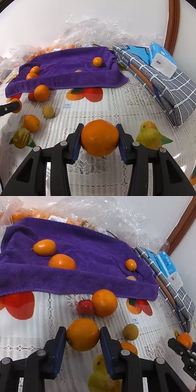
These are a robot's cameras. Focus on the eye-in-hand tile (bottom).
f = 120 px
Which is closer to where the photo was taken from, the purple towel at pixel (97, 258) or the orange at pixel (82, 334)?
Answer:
orange
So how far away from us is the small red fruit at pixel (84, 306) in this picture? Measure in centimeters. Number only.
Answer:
15.6
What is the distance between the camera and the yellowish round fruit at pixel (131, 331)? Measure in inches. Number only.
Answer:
6.3
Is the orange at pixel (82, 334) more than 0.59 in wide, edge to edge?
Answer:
yep
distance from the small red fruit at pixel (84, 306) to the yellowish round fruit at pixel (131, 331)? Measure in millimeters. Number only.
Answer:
78
